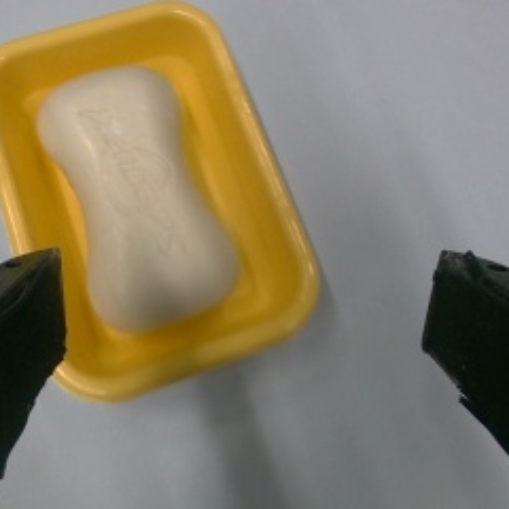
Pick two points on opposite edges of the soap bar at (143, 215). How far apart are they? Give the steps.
Physical span ≈ 8.6 cm
Edge pixels: (96, 74), (178, 319)
Span in pixels = √((178 - 96)² + (319 - 74)²) = 258 px
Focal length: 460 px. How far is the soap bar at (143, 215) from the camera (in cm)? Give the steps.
Distance = focal length × physical span / span in pixels = 460 × 8.6 / 258 = 15.3 cm
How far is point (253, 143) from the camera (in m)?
0.159
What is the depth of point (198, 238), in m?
0.146
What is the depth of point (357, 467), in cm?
17.5
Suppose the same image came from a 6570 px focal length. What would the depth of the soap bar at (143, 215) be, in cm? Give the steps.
Distance = focal length × physical span / span in pixels = 6570 × 8.6 / 258 = 219.0 cm
